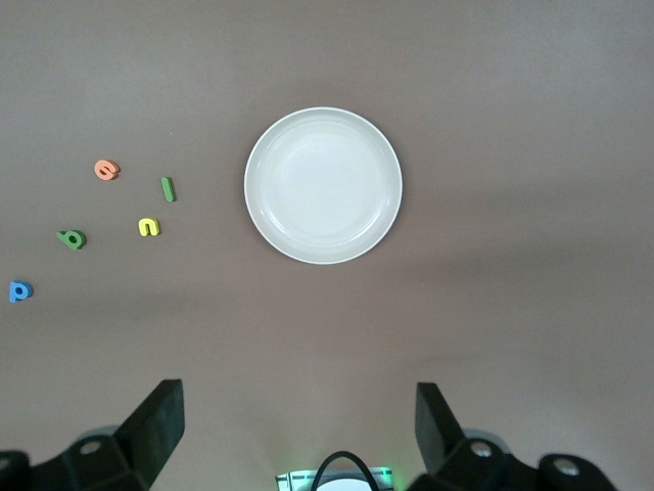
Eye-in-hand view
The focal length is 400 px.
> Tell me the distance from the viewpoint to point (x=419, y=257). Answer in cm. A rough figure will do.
The range from the camera to point (x=419, y=257) is 55 centimeters.
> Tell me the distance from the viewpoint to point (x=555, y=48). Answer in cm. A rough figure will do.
The range from the camera to point (x=555, y=48) is 47 centimeters.
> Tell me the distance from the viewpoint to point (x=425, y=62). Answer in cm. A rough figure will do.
The range from the camera to point (x=425, y=62) is 47 centimeters.
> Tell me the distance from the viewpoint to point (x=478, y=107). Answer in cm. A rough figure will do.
The range from the camera to point (x=478, y=107) is 49 centimeters.
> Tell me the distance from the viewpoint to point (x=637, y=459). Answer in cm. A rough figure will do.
The range from the camera to point (x=637, y=459) is 66 centimeters.
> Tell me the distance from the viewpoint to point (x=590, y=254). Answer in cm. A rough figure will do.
The range from the camera to point (x=590, y=254) is 55 centimeters.
